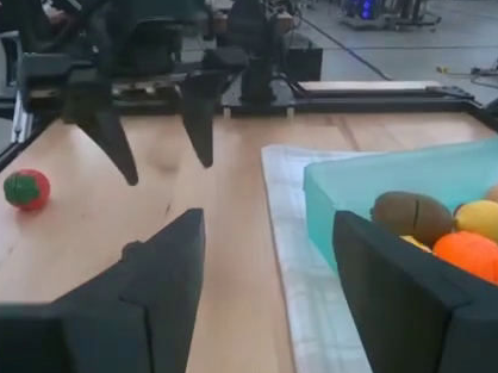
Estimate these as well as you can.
Question: In the photo, do the fingertips sit to the right or to the left of the lemon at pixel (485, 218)?
A) left B) right
Answer: A)

Question: Horizontally speaking, would a leftward step take the gripper toward the kiwi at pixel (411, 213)?
A) No B) Yes
Answer: A)

Question: Quick check: if the gripper pushes 20 inches straight ahead, do the fingertips go beyond the kiwi?
A) No B) Yes
Answer: B)

